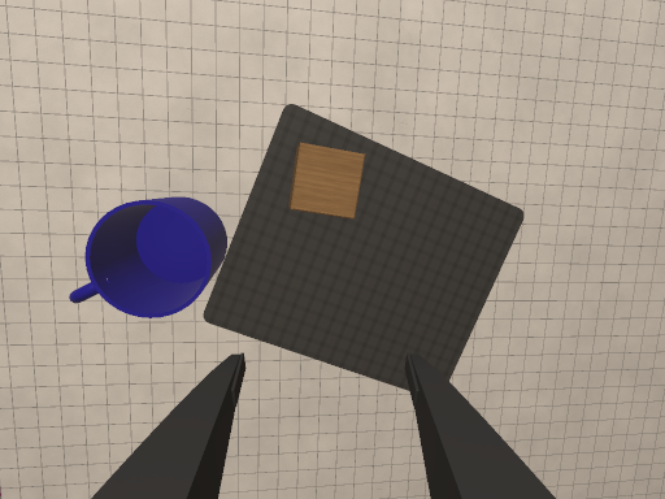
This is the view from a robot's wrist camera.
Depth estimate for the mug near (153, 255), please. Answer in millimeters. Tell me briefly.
The distance from the camera to the mug near (153, 255) is 367 mm.
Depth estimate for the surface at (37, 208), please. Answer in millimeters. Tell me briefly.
The distance from the camera to the surface at (37, 208) is 352 mm.
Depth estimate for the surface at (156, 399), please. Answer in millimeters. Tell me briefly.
The distance from the camera to the surface at (156, 399) is 393 mm.
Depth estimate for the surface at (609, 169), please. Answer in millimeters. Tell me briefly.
The distance from the camera to the surface at (609, 169) is 422 mm.
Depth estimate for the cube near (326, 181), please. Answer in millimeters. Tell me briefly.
The distance from the camera to the cube near (326, 181) is 329 mm.
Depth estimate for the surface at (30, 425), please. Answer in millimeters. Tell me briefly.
The distance from the camera to the surface at (30, 425) is 380 mm.
